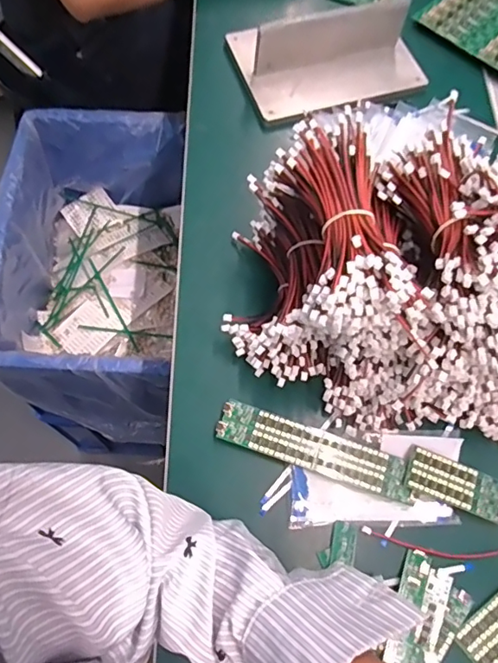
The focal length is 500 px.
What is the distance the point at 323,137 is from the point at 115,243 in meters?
0.533

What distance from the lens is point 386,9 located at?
0.560 meters

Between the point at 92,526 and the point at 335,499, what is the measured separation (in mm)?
212

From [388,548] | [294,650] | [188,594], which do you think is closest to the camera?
[294,650]

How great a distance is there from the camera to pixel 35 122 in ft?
2.415

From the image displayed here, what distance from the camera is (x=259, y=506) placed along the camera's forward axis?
403 millimetres

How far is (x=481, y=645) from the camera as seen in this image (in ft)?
1.205

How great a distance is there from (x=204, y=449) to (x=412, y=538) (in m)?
0.181

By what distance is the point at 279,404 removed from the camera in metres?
0.437

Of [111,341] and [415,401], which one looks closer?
[415,401]

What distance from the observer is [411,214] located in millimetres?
399

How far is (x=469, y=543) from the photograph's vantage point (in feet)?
1.305

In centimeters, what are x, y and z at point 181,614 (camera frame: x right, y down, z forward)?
(-3.7, 15.8, 27.3)

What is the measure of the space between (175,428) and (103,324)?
0.387 metres

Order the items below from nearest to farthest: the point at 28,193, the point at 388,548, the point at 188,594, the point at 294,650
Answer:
the point at 294,650 → the point at 188,594 → the point at 388,548 → the point at 28,193

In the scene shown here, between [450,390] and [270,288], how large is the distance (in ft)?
0.592

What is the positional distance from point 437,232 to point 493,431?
0.561ft

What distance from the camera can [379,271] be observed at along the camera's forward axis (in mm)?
331

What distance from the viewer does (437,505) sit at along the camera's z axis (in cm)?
40.1

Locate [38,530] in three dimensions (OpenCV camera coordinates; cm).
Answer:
(-10.6, 10.1, 24.5)

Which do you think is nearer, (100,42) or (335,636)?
(335,636)

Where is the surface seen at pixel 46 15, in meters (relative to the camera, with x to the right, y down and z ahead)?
(-0.298, -0.463, 0.750)
